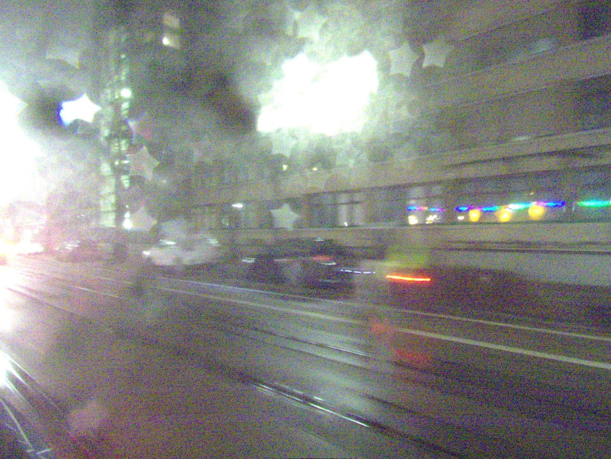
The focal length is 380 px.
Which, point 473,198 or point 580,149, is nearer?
point 580,149

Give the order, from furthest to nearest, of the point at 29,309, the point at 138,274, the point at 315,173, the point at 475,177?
1. the point at 315,173
2. the point at 475,177
3. the point at 138,274
4. the point at 29,309

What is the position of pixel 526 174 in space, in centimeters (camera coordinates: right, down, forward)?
(1150, -279, 1953)

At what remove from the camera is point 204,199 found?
39275 millimetres

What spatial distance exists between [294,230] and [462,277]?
2262cm

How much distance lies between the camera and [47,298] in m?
9.76

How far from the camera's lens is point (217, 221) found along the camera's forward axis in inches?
1497

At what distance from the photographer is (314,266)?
36.0 feet

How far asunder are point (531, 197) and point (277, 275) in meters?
14.9

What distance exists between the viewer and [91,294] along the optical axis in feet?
34.2

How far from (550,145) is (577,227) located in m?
4.09

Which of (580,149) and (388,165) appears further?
(388,165)

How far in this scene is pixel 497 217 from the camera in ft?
68.2

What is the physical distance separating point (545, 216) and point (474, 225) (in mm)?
3417

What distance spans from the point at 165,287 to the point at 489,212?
17.5 m

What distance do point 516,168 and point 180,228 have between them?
32707 millimetres

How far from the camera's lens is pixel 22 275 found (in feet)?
53.5

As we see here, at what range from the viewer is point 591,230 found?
17492mm

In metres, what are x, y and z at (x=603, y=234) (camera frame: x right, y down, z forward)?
(13.72, 0.23, 17.21)

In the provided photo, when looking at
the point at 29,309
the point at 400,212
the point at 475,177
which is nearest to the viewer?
the point at 29,309

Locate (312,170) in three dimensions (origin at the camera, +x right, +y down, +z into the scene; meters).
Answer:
(0.56, -4.61, 30.52)

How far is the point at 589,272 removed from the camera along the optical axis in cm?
1036

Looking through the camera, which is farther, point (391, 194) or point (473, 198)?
point (391, 194)
